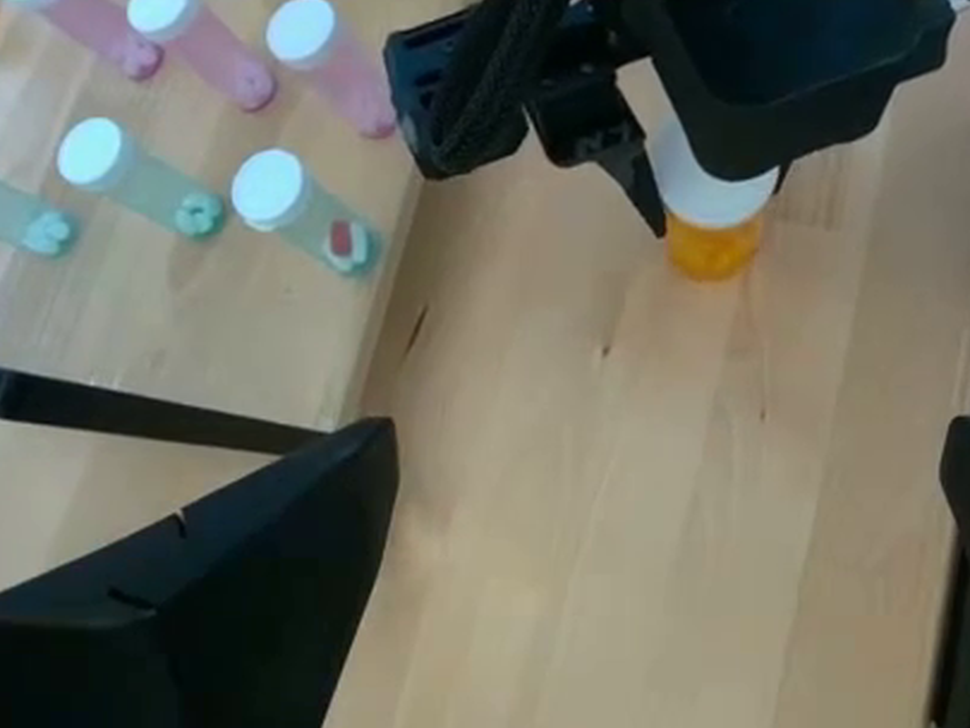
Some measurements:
Input: Along the gripper's forward direction, how far do the fingertips have left to the pink bottle located at [173, 20]? Use metres. Return JSON.
Output: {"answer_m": 0.214}
Input: Along the gripper's forward direction, how far do the fingertips have left to the white-capped bottle located at [104, 164]? Use metres. Return JSON.
Output: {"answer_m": 0.182}
Input: L/R offset to the white-capped bottle located at [104, 164] from the tips? Use metres. Return JSON. Use signs: + is right.
Output: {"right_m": -0.187}
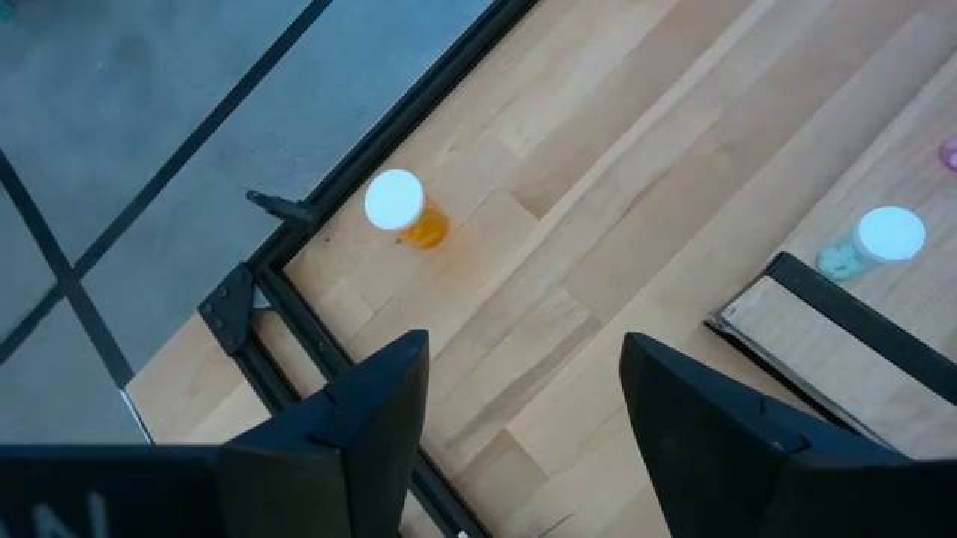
Input: Along the gripper's forward direction, how far do the fingertips have left to the orange bottle located at [404, 211]? Use metres. Return JSON.
Output: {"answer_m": 0.243}
Input: L/R offset to the orange bottle located at [404, 211] from the tips? Use metres. Return JSON. Count right as positive.
Output: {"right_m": -0.067}
